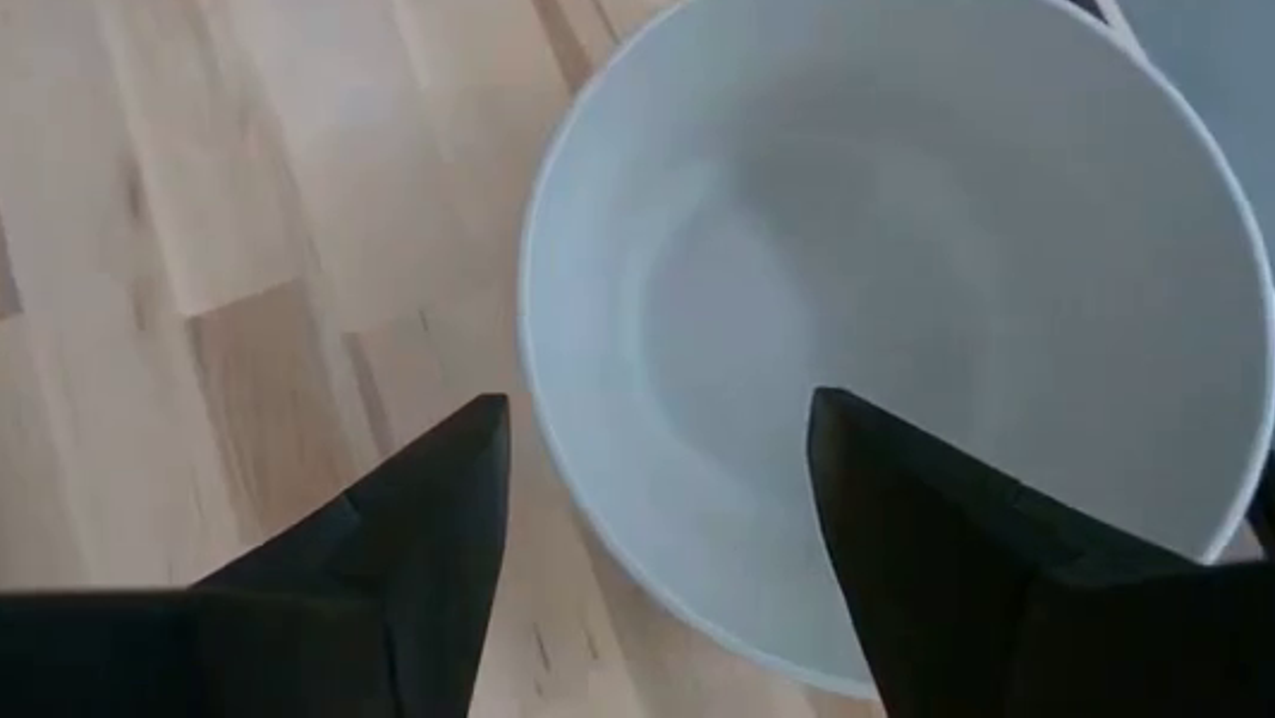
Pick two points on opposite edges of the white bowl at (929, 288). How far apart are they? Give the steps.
Real size ~ 16.8 cm
Opposite edges: (545, 439), (1229, 165)
Size in pixels = sqrt((1229 - 545)**2 + (439 - 165)**2) = 737 px
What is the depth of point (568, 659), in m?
0.21
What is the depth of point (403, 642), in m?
0.06
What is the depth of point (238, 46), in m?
0.25
